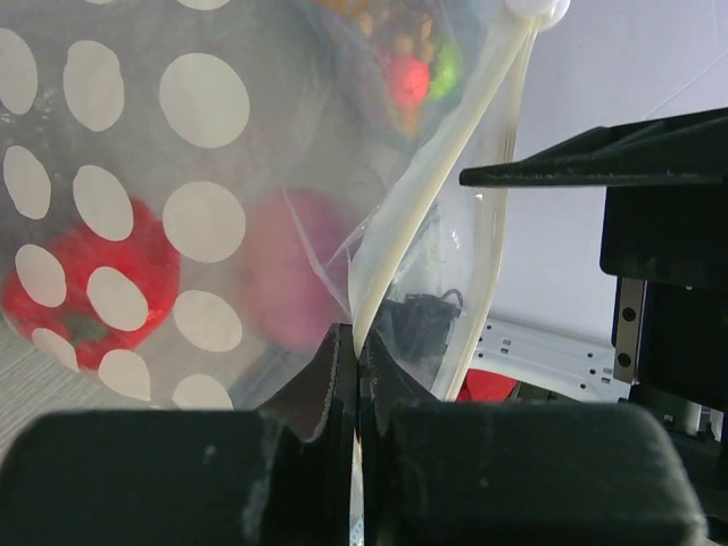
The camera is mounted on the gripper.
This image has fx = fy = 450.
1. From the camera, how far is the surface at (671, 31)?
A) 13.4 inches B) 20.1 inches
B)
2. From the camera, how far is the surface at (712, 237)?
A) 6.1 inches B) 3.4 inches
A)
3. From the camera, how far is the surface at (630, 505)?
A) 2.1 inches B) 1.2 inches
B)
4. From the camera, how far is the surface at (638, 367)?
A) 7.4 inches B) 3.9 inches
A)
5. From the camera, how far is the surface at (576, 279)?
A) 28.5 inches B) 54.1 inches C) 102.8 inches D) 15.0 inches
A)
6. From the camera, how far is the surface at (289, 412)?
A) 6.3 inches B) 3.0 inches
B)
7. So how far away from us is the surface at (471, 427) in this picture?
A) 1.3 inches B) 2.1 inches
A)
8. Estimate the real-world distance between the surface at (712, 237) and the surface at (630, 505).
A) 4.1 inches B) 10.3 inches C) 6.5 inches D) 2.6 inches
C)
